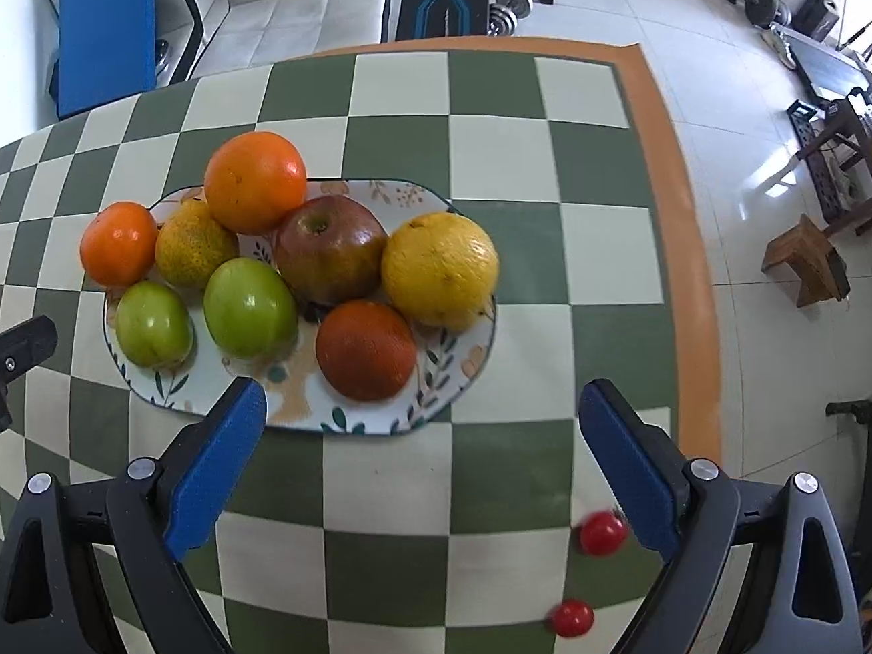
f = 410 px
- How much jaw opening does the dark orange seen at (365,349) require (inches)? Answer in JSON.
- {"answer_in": 2.0}
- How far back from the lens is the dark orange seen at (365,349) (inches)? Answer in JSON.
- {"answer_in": 7.7}
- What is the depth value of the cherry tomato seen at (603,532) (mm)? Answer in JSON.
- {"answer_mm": 194}
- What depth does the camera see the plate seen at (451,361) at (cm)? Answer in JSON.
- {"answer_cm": 23.4}
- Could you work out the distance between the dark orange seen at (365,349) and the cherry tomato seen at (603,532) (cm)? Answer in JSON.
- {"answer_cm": 18.4}
